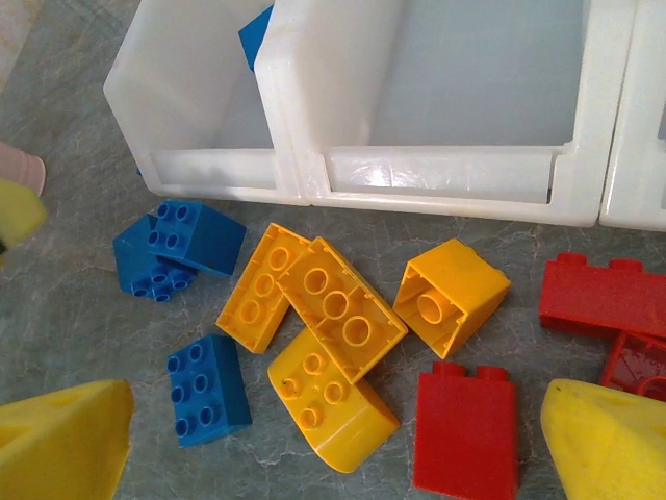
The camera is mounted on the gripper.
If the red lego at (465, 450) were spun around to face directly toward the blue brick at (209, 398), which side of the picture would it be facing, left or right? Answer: left
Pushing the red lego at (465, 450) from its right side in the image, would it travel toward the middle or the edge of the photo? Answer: the middle
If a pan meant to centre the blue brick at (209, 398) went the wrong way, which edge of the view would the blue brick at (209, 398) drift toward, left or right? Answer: left
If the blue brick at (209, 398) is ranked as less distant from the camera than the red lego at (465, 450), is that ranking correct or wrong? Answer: wrong
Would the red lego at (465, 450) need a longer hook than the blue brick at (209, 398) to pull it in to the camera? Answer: no
